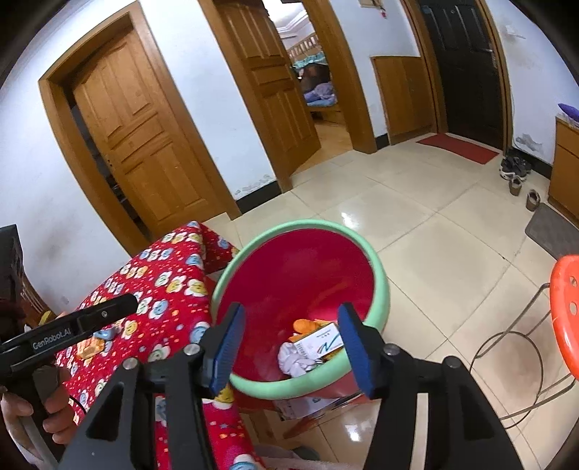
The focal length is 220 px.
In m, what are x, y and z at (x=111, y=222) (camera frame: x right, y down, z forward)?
(-1.358, -0.222, 1.272)

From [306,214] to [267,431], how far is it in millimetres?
1186

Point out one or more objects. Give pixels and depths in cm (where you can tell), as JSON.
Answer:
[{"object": "tiled floor", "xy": [434, 231], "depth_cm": 90.8}, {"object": "orange stool", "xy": [565, 311]}, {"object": "small printed carton", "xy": [318, 340], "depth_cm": 39.1}, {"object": "white crumpled tissue", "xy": [293, 358], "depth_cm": 36.4}, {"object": "red bin", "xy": [300, 275], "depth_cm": 38.5}]

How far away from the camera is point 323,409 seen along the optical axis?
33.9 cm

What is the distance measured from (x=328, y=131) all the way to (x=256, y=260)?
298.9 centimetres

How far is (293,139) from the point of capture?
1.888 m

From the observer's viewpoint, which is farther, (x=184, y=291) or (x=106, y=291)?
(x=106, y=291)

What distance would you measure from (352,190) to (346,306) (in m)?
1.423

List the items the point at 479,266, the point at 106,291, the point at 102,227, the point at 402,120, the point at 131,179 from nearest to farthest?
1. the point at 106,291
2. the point at 479,266
3. the point at 102,227
4. the point at 131,179
5. the point at 402,120

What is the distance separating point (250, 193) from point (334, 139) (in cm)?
142.6

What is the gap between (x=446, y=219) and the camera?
92.7 cm

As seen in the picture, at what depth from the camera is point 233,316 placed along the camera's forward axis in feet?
0.332

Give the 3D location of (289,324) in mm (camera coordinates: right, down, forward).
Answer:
(-2, 152, 442)

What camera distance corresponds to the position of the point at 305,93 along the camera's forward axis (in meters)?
3.476

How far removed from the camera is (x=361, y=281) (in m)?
0.327

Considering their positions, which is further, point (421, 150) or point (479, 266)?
point (421, 150)

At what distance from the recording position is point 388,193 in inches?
49.53

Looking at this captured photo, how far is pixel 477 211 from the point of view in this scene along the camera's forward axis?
877 millimetres
